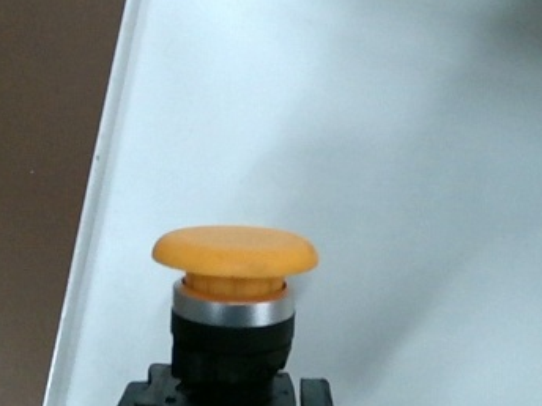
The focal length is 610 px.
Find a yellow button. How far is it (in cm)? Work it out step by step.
Location: (237, 265)
Opposite edges: (163, 263), (315, 263)
Size in the image = 315 - 163 = 152 px
Physical size ~ 3.6 cm
Depth = focal length * physical size / size in the image = 610 * 3.6 / 152 = 14.4 cm
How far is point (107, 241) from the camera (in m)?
0.225
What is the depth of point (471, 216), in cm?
24.4
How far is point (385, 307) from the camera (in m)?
0.247
